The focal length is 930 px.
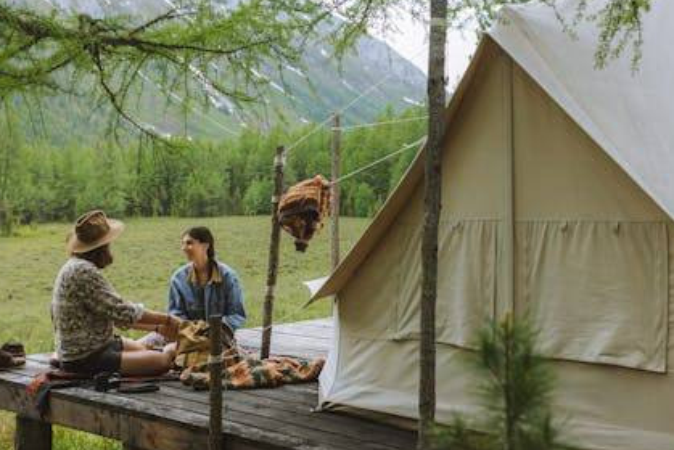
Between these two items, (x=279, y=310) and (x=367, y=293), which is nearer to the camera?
(x=367, y=293)

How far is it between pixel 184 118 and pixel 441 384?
1773 mm

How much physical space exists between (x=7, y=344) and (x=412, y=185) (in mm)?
3437

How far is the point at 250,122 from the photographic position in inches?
171

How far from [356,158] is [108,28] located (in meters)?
16.8

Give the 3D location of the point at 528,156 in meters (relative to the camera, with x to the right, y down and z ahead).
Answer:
(0.88, -0.31, 4.27)

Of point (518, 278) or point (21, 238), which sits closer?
point (518, 278)

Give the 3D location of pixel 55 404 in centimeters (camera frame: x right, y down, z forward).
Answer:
(-166, 105, 559)

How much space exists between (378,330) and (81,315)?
187cm

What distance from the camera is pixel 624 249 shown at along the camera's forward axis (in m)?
3.95

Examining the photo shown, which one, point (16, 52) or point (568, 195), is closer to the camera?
point (16, 52)

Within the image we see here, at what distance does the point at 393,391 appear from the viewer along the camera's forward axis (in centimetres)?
471

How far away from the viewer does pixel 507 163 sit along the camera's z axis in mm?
4313

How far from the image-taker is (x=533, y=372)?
141cm

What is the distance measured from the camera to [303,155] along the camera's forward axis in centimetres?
2197

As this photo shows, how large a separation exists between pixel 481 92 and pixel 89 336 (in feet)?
9.32

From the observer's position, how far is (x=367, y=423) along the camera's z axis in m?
4.74

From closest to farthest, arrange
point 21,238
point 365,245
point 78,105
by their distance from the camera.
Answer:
point 78,105 < point 365,245 < point 21,238

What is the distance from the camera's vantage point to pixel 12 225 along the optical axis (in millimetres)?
21339

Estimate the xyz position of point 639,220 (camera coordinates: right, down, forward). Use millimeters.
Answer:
(1275, -17, 3908)

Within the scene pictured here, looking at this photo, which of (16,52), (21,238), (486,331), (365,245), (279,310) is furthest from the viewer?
(21,238)

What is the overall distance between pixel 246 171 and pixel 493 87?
18.1 m

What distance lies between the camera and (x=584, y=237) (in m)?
4.08
